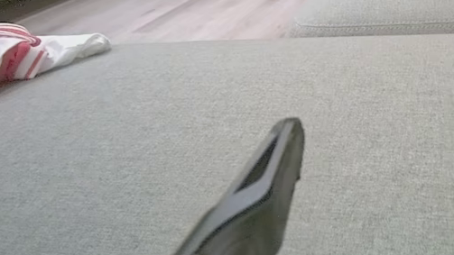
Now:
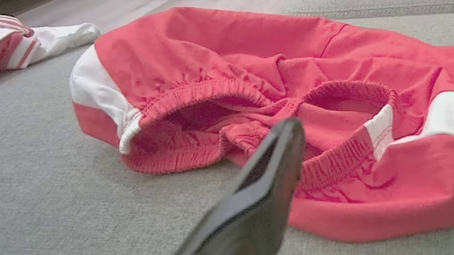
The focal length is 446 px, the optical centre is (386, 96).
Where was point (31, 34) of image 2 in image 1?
[38, 43]
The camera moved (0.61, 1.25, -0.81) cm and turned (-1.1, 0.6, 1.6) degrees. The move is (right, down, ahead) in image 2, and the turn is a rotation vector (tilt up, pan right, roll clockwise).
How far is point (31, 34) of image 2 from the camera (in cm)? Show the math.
In image 1: (38, 43)
Lens distortion: too large to triangulate
Estimated depth ≈ 47.0 cm
